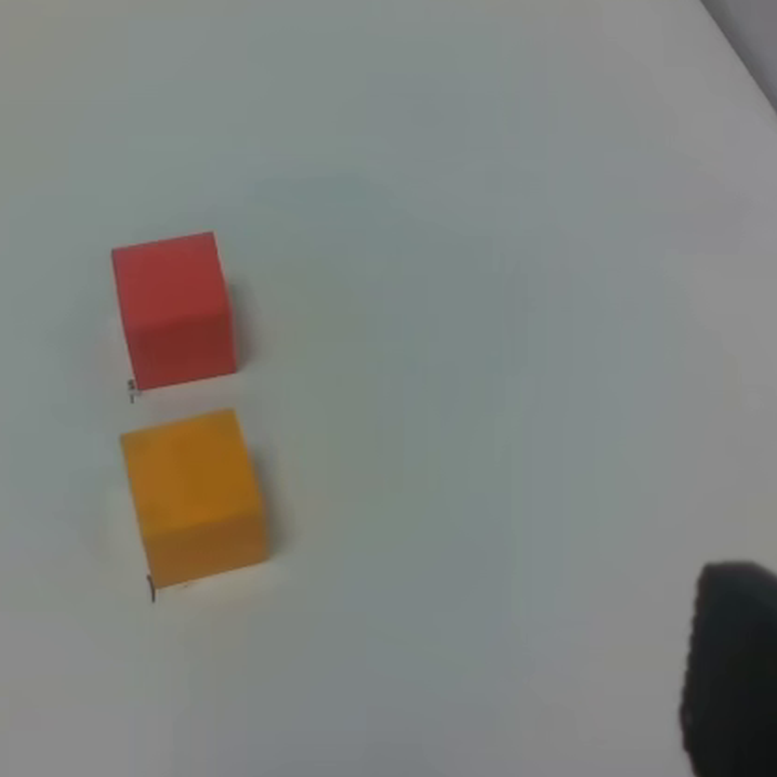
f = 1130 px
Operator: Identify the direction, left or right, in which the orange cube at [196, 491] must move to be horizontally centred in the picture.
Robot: Right
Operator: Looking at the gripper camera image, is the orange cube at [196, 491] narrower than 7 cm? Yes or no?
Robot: Yes
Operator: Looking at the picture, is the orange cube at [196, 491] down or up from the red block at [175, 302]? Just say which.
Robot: Down
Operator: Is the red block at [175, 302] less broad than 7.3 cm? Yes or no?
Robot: Yes
